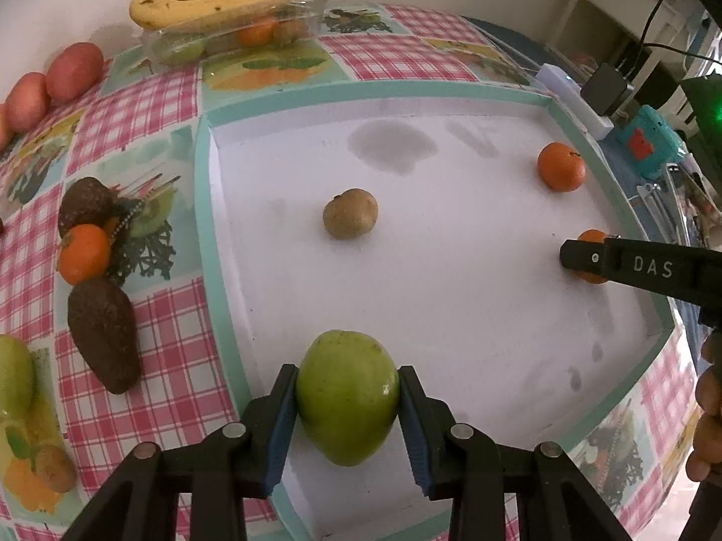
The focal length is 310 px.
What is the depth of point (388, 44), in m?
0.24
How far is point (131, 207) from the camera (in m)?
0.15
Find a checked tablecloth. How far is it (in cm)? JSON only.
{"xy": [159, 106], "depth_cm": 17.7}
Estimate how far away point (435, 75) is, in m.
0.21
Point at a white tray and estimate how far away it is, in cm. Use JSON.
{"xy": [463, 301], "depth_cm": 14.9}
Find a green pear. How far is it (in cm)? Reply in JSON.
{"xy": [347, 398], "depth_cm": 9.4}
